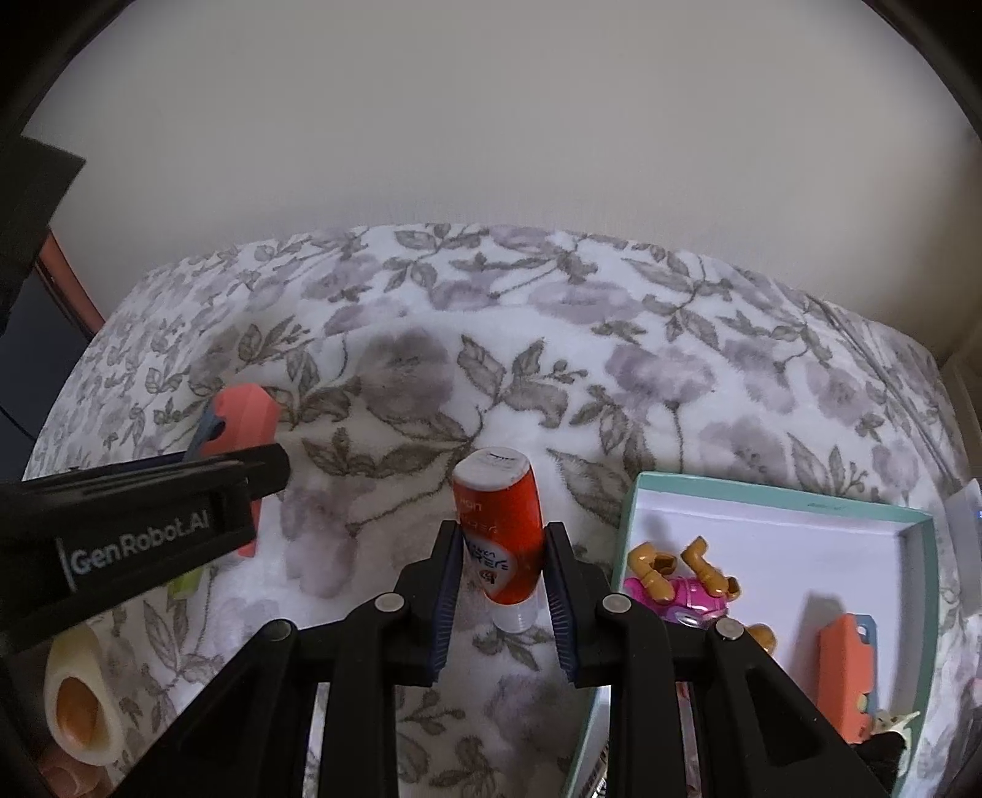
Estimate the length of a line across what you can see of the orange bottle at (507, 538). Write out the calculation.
Real size ≈ 2.3 cm
Endpoints: (467, 547), (543, 531)
Size in pixels = √((543 - 467)² + (547 - 531)²) = 78 px
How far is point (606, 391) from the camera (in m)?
0.208
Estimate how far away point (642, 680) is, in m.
0.052
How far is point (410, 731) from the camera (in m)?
0.127
